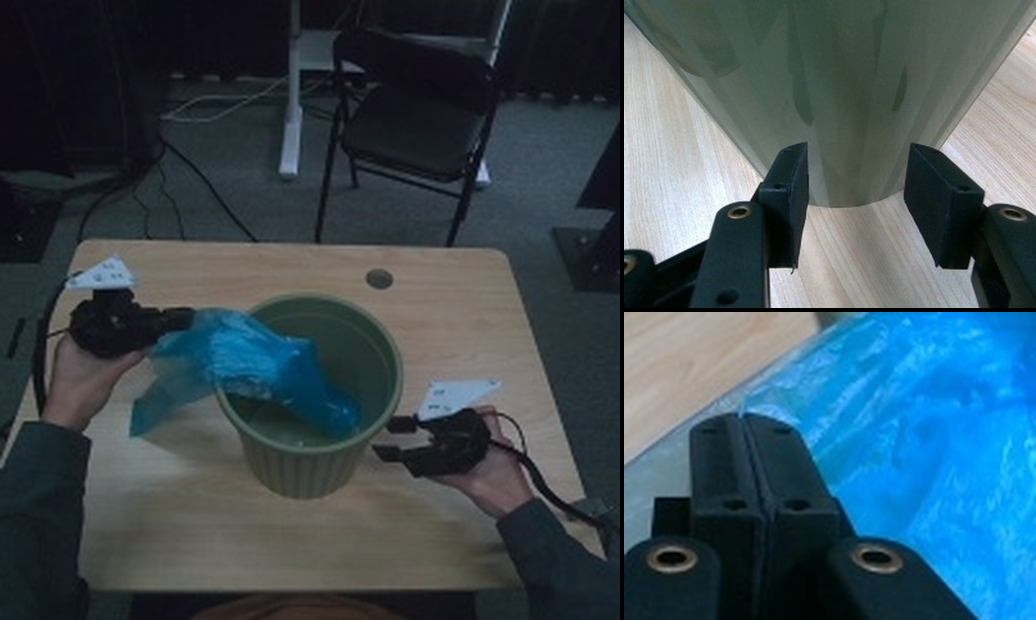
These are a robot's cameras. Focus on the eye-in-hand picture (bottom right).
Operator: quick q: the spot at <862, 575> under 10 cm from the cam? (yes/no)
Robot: yes
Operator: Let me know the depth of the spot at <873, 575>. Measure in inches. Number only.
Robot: 2.9
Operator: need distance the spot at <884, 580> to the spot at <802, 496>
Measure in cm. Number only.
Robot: 1.9
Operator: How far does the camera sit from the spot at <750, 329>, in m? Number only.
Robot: 0.480
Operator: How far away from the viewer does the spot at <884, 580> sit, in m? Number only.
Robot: 0.072
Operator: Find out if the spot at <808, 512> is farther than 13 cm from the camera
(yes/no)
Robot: no
